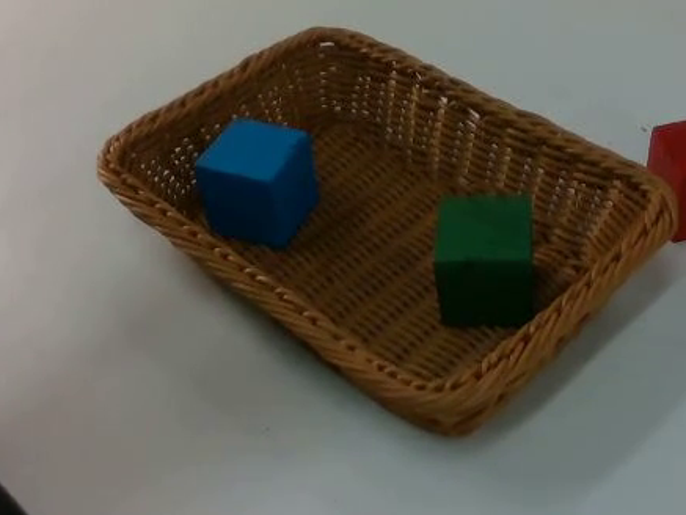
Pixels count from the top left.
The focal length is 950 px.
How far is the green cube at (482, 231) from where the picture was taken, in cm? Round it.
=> 48
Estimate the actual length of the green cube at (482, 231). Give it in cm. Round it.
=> 7
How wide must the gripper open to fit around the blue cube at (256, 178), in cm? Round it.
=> 8
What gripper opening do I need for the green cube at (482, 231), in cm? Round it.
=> 5
